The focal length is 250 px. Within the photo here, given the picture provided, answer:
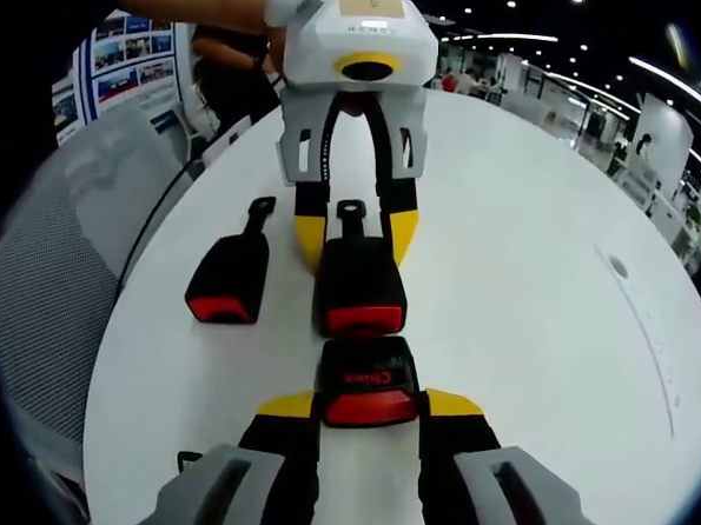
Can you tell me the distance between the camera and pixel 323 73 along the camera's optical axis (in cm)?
9.8

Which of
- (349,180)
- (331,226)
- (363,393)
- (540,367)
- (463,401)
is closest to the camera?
(463,401)

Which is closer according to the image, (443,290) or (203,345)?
(203,345)

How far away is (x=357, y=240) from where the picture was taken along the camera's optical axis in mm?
182

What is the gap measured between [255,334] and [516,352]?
0.19 meters

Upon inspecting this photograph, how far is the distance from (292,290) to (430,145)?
359 mm

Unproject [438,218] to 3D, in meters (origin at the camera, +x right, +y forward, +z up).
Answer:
(0.091, 0.244, 0.046)

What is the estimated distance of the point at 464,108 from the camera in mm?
702

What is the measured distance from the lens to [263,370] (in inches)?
5.58

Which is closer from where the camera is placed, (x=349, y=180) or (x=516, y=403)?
(x=516, y=403)

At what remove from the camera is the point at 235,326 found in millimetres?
163

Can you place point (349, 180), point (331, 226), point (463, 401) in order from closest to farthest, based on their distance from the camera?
point (463, 401), point (331, 226), point (349, 180)

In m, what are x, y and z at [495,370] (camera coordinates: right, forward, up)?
(0.098, 0.137, -0.073)

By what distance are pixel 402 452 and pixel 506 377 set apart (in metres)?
0.09

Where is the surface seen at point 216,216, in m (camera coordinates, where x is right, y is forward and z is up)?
(-0.155, 0.255, 0.054)

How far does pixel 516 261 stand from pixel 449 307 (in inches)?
3.90

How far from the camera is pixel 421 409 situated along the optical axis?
0.09 m

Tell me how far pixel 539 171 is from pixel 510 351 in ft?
1.39

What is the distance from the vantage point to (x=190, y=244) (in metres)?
0.22

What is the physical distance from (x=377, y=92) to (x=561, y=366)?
242 millimetres

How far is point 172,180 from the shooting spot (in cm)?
29.6

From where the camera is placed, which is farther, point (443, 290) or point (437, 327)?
point (443, 290)

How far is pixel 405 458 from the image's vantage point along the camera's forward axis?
0.342ft
